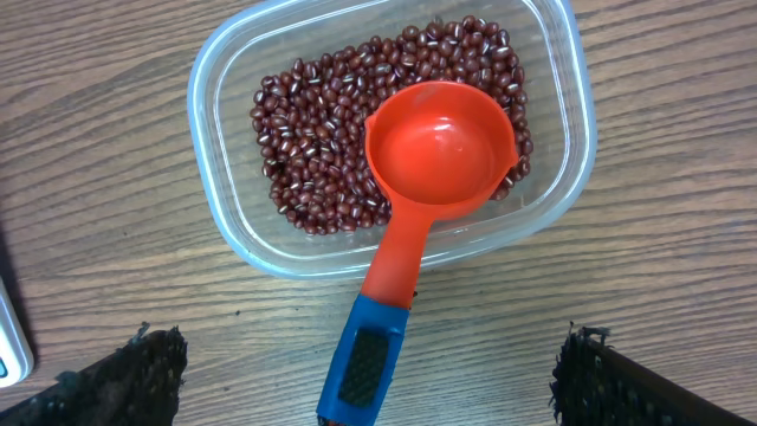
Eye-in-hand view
Where is the white scale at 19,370 vertically relative to where my hand is pointing, in the wrist camera image? down 4.8 in
How far is the fingertip position from the orange scoop at 440,137? approx. 4.7 in
Robot self-check: advance 6 in in gripper direction; still short of the white scale? (yes/no) no
Lateral shift needed to align the end effector with the white scale? left 8.9 in
